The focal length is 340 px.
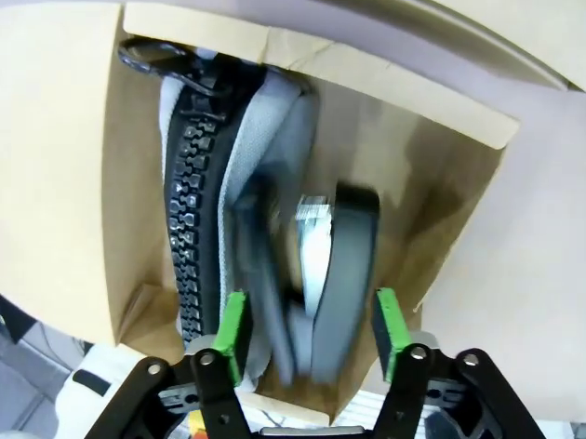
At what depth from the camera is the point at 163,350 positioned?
23.6cm

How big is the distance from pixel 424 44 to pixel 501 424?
0.649ft

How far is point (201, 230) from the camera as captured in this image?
0.142m

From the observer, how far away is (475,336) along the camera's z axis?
0.268 metres

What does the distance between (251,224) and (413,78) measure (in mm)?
95

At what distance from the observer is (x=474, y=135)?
124 millimetres

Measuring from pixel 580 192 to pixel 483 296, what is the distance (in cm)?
11.9

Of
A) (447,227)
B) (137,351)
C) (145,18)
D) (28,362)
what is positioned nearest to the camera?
(145,18)

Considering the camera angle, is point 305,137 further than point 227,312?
Yes

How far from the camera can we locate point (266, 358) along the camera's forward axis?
21.3cm

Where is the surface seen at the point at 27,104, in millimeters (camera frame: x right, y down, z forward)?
(-153, -67, 145)

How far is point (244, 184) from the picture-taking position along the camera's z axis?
150 mm

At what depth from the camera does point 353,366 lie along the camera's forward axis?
22.2 cm

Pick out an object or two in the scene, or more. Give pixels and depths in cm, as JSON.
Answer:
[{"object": "box", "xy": [84, 172], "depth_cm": 15.9}, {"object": "grey pencil case", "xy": [280, 125], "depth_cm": 15.0}, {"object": "black stapler", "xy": [348, 260], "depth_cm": 15.6}]

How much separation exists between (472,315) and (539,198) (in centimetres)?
11.6

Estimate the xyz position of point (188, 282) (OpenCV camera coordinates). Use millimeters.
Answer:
(-49, 29, 151)

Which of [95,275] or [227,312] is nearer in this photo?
[227,312]

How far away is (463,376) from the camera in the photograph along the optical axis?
0.289 ft
